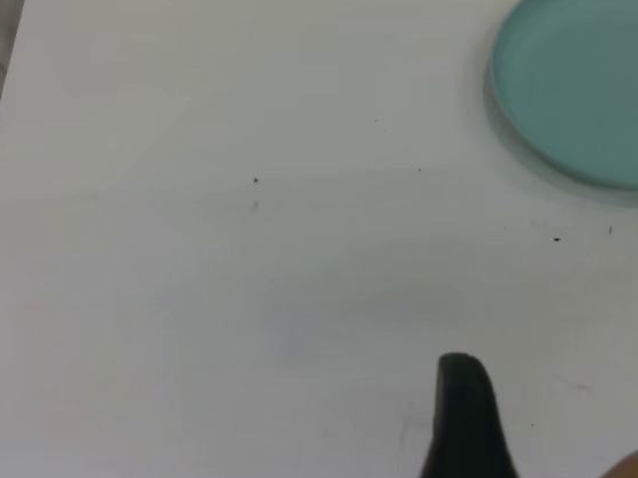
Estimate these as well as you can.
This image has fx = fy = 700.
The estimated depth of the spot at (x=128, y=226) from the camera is 512 millimetres.
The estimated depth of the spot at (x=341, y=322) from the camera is 456 millimetres.
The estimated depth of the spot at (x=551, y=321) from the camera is 437 millimetres.
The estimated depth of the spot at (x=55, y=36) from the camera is 608 millimetres.
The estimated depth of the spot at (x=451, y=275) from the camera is 460 millimetres.
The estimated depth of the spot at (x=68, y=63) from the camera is 592 millimetres.
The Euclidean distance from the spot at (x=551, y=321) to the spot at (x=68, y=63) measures 430 millimetres.
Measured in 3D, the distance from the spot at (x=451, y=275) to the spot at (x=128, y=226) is 232 millimetres.
